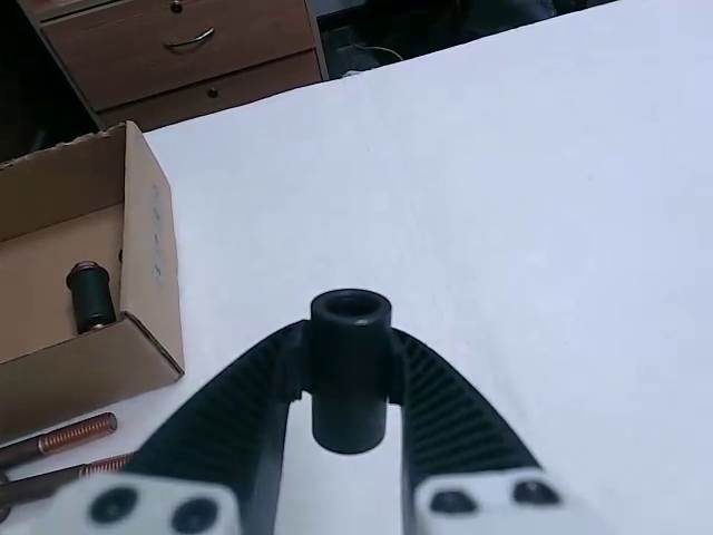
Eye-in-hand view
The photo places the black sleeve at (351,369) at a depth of 122 mm.
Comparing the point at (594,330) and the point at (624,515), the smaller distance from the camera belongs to the point at (624,515).
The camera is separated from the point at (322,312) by 123 mm.
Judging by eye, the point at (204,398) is 101 mm from the camera.
